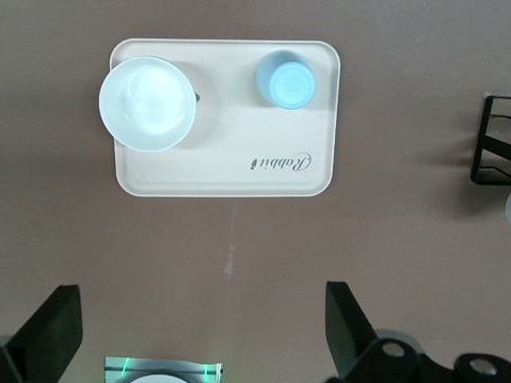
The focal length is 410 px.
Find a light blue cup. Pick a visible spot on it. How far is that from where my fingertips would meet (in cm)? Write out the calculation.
Where the fingertips would meet: pixel (205, 291), depth ~ 16.4 cm
Light blue cup: pixel (286, 82), depth ~ 46.3 cm
Ahead = object depth - fingertip depth = 46.3 - 16.4 = 29.9 cm
Right of the fingertips ~ 7.1 cm
Down from the fingertips ~ -12.1 cm
Distance = sqrt(ahead**2 + right**2 + down**2) = sqrt(29.9**2 + 7.1**2 + (-12.1)**2) = 33.0 cm
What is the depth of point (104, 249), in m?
0.621
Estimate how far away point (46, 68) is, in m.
0.553
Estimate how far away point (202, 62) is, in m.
0.555
